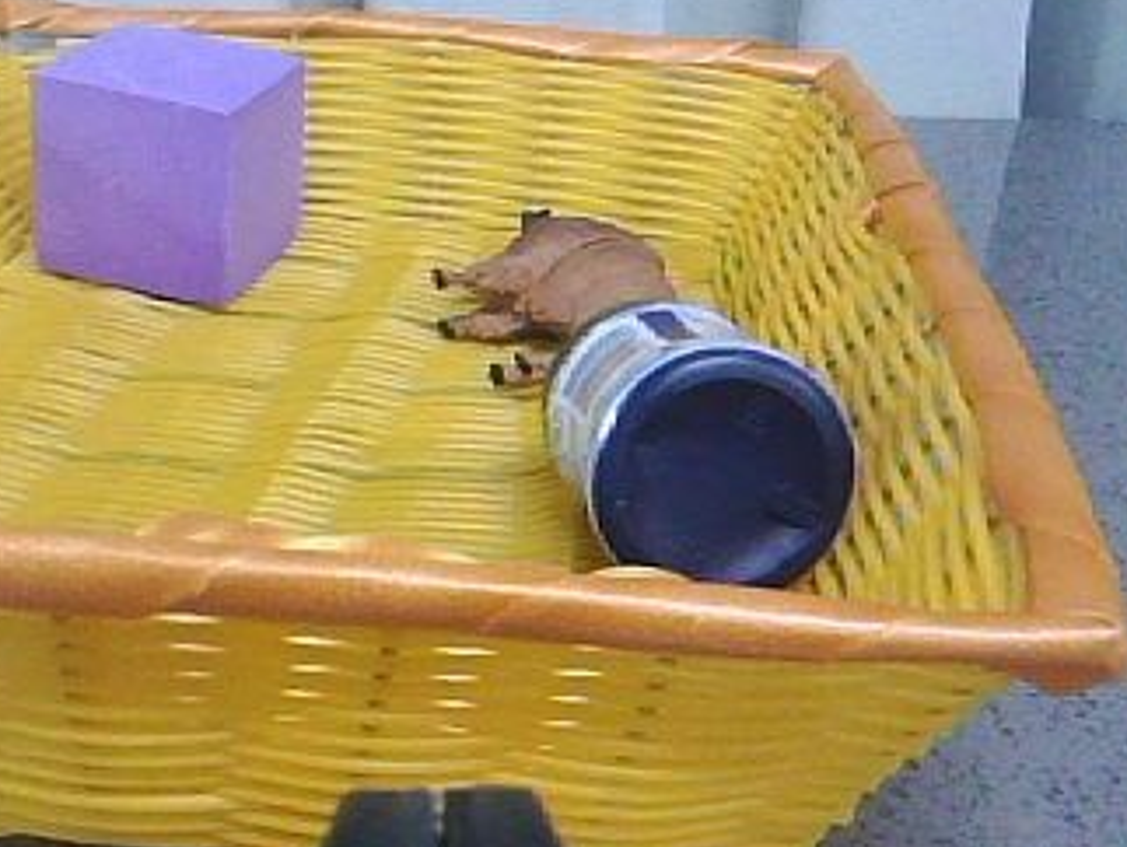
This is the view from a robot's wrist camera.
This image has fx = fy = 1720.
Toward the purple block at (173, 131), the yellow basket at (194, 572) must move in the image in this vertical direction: up.
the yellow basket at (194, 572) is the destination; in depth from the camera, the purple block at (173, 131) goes closer
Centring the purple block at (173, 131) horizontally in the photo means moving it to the right.
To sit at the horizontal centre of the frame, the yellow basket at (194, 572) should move right.
